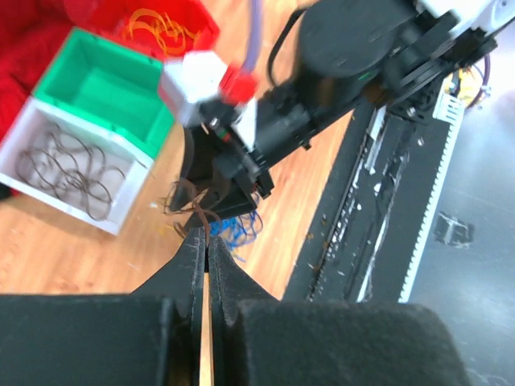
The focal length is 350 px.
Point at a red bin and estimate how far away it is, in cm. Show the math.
Position in the image: (165, 28)
Endpoints: (86, 29), (219, 29)
Size in pixels = 219 - 86 = 133 px
Real size ≈ 20.1 cm
Distance from the camera = focal length * real size / size in pixels = 350 * 20.1 / 133 = 52.9 cm
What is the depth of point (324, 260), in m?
0.511
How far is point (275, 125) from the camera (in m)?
0.285
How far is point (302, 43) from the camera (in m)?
0.220
